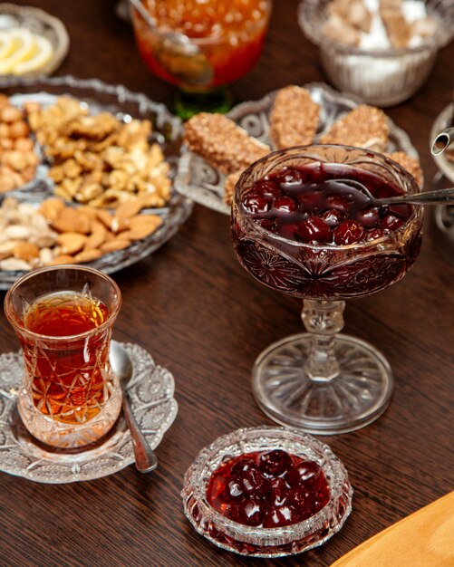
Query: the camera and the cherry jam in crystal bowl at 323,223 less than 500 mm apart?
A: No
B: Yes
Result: A
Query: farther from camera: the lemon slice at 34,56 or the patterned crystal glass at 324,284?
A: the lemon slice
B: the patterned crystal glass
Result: A
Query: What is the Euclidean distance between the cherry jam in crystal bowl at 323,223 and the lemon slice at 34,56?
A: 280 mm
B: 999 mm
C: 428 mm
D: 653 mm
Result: C
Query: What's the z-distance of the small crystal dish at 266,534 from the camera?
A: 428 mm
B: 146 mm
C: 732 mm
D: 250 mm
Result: C
